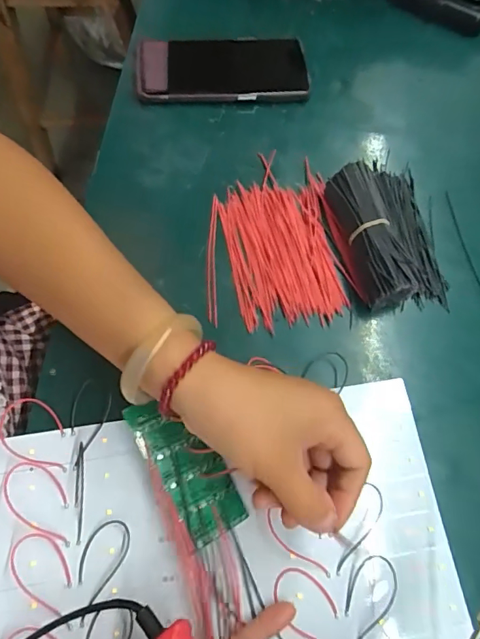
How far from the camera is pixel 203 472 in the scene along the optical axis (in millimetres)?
300

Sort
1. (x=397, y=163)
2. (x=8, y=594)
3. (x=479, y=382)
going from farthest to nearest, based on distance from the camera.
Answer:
1. (x=397, y=163)
2. (x=479, y=382)
3. (x=8, y=594)

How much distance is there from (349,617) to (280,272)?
9.58 inches

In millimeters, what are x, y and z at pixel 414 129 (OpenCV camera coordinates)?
(165, -180, 428)

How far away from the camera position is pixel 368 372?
1.130 ft

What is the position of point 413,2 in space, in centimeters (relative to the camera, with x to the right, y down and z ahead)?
(18.6, -33.9, 48.3)

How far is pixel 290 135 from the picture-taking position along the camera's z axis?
1.381 feet

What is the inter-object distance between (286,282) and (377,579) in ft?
0.707

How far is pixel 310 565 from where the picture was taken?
29.3cm

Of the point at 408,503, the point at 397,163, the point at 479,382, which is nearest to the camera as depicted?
the point at 408,503

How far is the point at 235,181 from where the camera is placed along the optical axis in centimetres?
39.5

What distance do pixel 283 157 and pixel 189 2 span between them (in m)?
0.268

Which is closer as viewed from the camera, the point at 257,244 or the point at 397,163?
the point at 257,244

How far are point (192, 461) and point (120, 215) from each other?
208 mm

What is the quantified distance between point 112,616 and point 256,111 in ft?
1.390

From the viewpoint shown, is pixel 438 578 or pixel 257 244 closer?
pixel 438 578

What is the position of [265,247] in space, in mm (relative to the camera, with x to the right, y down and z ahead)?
(21, -59, 373)

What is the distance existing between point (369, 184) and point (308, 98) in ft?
0.405

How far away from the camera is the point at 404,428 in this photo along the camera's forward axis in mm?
324

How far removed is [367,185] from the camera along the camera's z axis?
368 millimetres

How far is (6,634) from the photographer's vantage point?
268mm

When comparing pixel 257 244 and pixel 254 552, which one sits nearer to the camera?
pixel 254 552

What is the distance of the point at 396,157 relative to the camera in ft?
1.362
